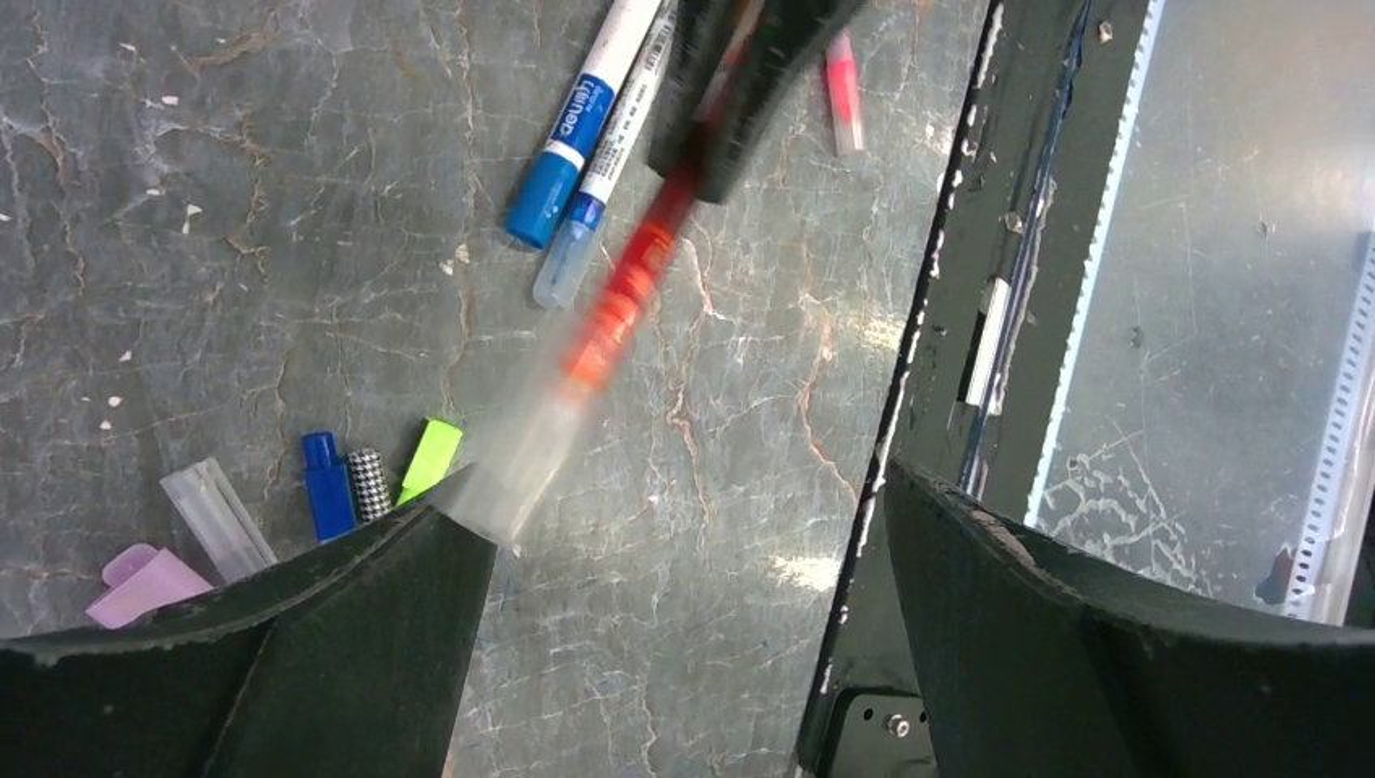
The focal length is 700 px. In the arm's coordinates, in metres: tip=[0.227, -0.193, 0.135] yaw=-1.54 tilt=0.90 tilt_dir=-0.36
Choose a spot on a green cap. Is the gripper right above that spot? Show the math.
Green cap: pixel (436, 449)
Spot straight below the gripper: (545, 420)
Error right in the picture ~ -0.040 m
Error up in the picture ~ -0.007 m
Picture right, in the arm's axes = (cos(yaw), sin(yaw)) = (cos(-1.54), sin(-1.54)) = (0.031, -1.000)
Picture up, in the arm's axes = (-sin(yaw), cos(yaw)) = (1.000, 0.031)
Move = error right * picture right + error up * picture up = -0.040 * (0.031, -1.000) + (-0.007) * (1.000, 0.031) = (-0.008, 0.040) m
Target = tip + move = (0.227, -0.193) + (-0.008, 0.040) = (0.219, -0.153) m
Distance to move = sqrt((-0.008)**2 + 0.040**2) = 0.041 m
Lined up (within 0.02 m)? 0.041 >= 0.02, so no
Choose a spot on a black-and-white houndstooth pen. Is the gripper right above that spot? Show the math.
Black-and-white houndstooth pen: pixel (365, 461)
Spot straight below the gripper: (545, 420)
Error right in the picture ~ -0.062 m
Error up in the picture ~ -0.009 m
Picture right, in the arm's axes = (cos(yaw), sin(yaw)) = (cos(-1.54), sin(-1.54)) = (0.031, -1.000)
Picture up, in the arm's axes = (-sin(yaw), cos(yaw)) = (1.000, 0.031)
Move = error right * picture right + error up * picture up = -0.062 * (0.031, -1.000) + (-0.009) * (1.000, 0.031) = (-0.011, 0.062) m
Target = tip + move = (0.227, -0.193) + (-0.011, 0.062) = (0.216, -0.131) m
Distance to move = sqrt((-0.011)**2 + 0.062**2) = 0.063 m
Lined up (within 0.02 m)? 0.063 >= 0.02, so no
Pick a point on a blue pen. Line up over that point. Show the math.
Blue pen: pixel (574, 133)
Spot straight below the gripper: (545, 420)
Error right in the picture ~ 0.008 m
Error up in the picture ~ 0.103 m
Picture right, in the arm's axes = (cos(yaw), sin(yaw)) = (cos(-1.54), sin(-1.54)) = (0.031, -1.000)
Picture up, in the arm's axes = (-sin(yaw), cos(yaw)) = (1.000, 0.031)
Move = error right * picture right + error up * picture up = 0.008 * (0.031, -1.000) + 0.103 * (1.000, 0.031) = (0.103, -0.005) m
Target = tip + move = (0.227, -0.193) + (0.103, -0.005) = (0.330, -0.198) m
Distance to move = sqrt(0.103**2 + (-0.005)**2) = 0.103 m
Lined up to begin with (within 0.02 m)? 0.103 >= 0.02, so no
